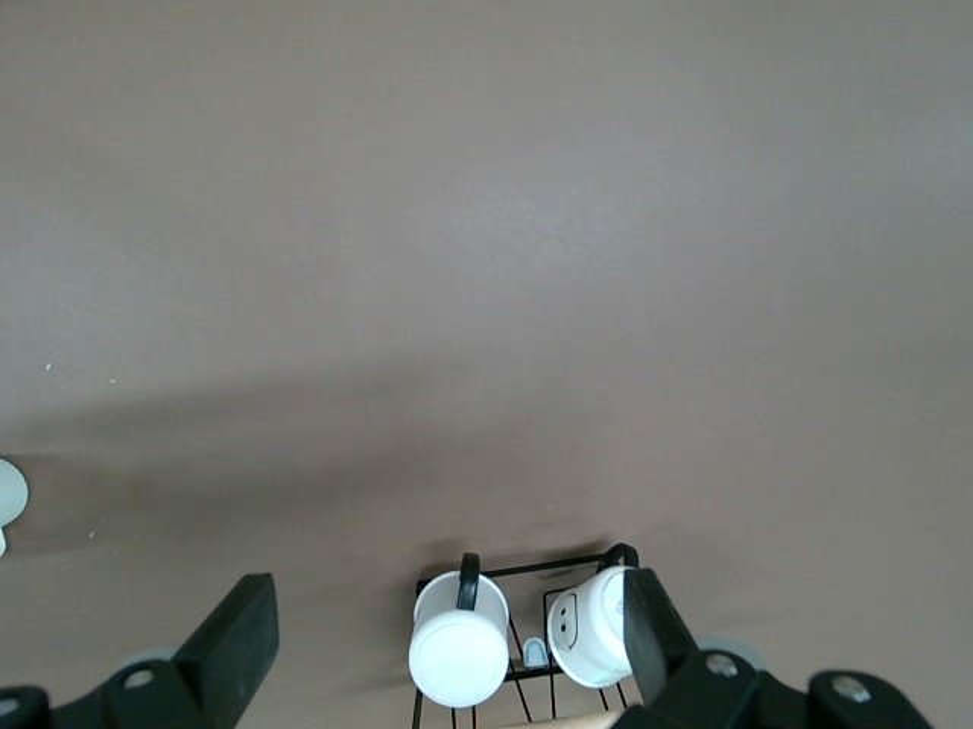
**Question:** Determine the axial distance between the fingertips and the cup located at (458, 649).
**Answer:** The cup located at (458, 649): 12.7 inches.

